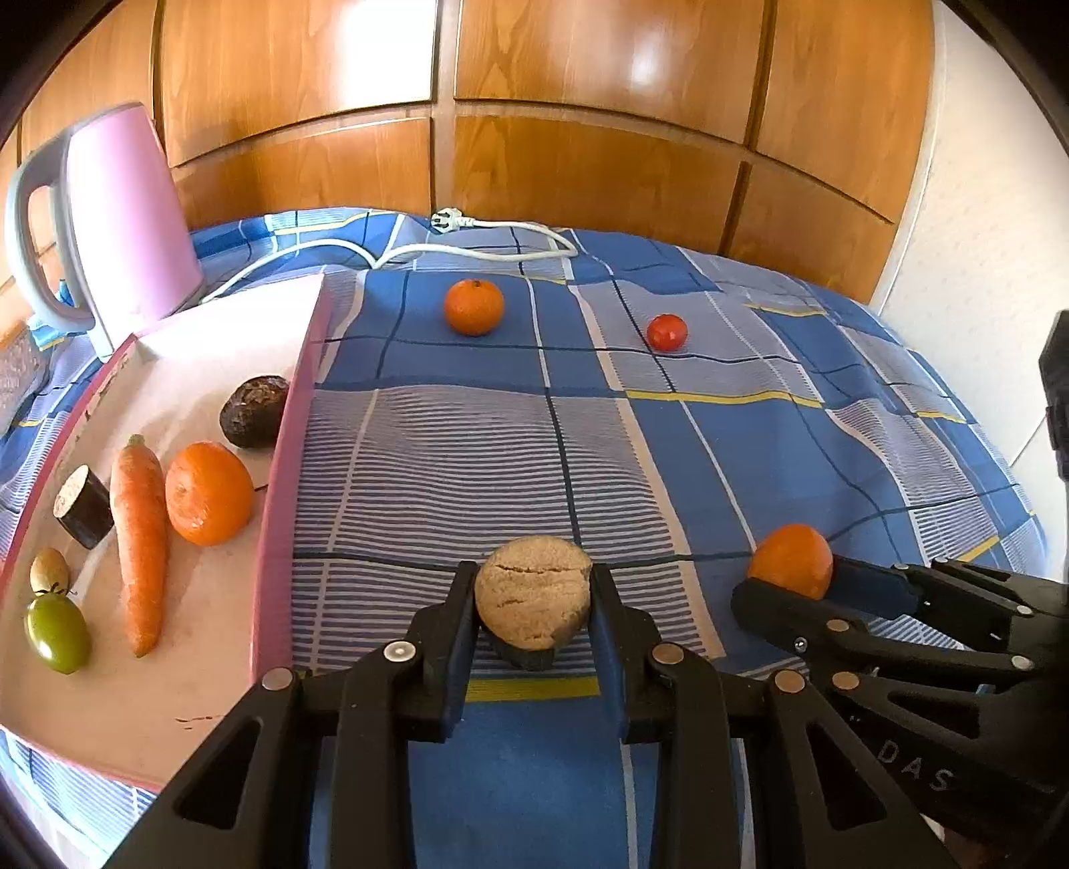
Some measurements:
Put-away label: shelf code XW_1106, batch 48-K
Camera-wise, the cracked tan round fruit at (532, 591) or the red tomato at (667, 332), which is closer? The cracked tan round fruit.
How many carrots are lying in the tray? Just one carrot
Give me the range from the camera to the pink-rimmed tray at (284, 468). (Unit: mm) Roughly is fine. 133 millimeters.
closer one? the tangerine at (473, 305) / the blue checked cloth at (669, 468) The blue checked cloth.
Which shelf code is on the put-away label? The shelf code is XW_1106.
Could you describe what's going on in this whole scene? A black gripper holds a round, tan-faced piece of produce above a blue checked tablecloth, with another black gripper at the right. On the left, a pink-rimmed tray holds assorted fruit and vegetables beside a pink kettle. More round fruit sits on the cloth in front of wooden panels.
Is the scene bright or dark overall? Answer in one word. Bright
